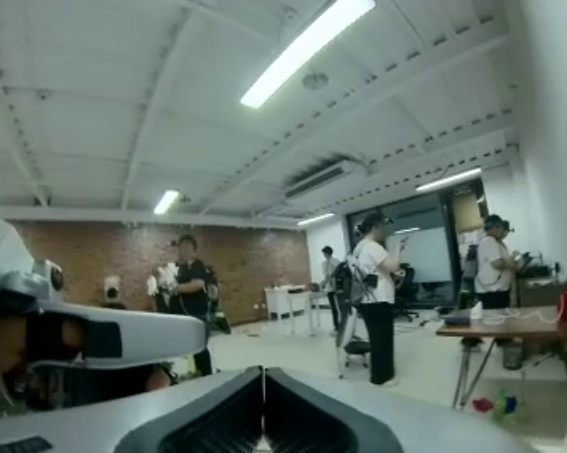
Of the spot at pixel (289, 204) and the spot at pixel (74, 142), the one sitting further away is the spot at pixel (289, 204).
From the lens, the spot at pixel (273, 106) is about 2.50 metres away.
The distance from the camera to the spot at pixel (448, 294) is 4.33 metres.
